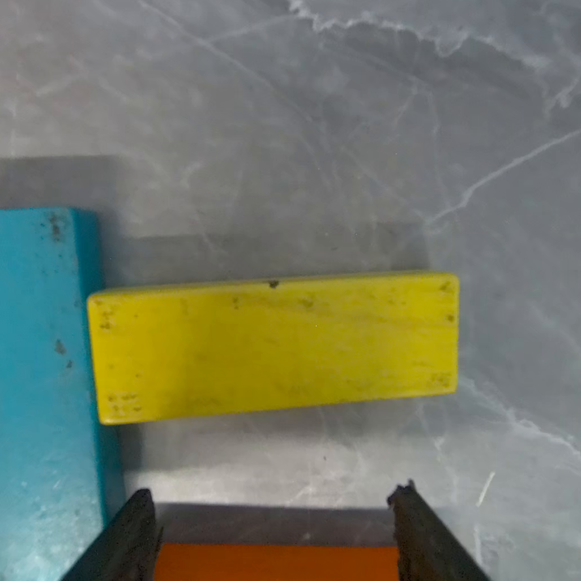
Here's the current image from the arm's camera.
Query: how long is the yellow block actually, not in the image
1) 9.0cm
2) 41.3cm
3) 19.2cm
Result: 1
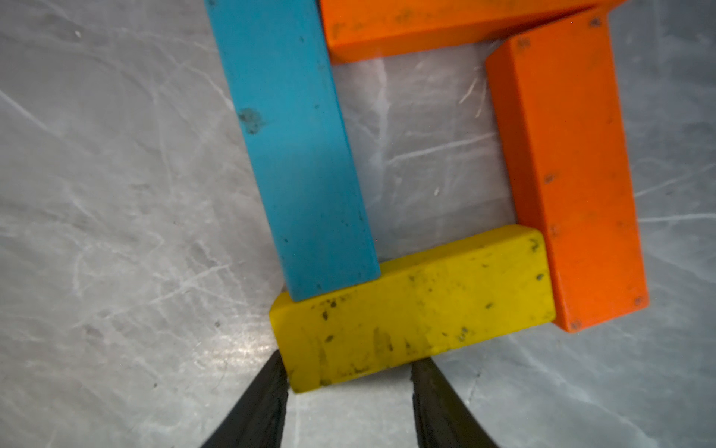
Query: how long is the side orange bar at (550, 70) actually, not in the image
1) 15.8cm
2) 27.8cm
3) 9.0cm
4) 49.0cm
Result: 3
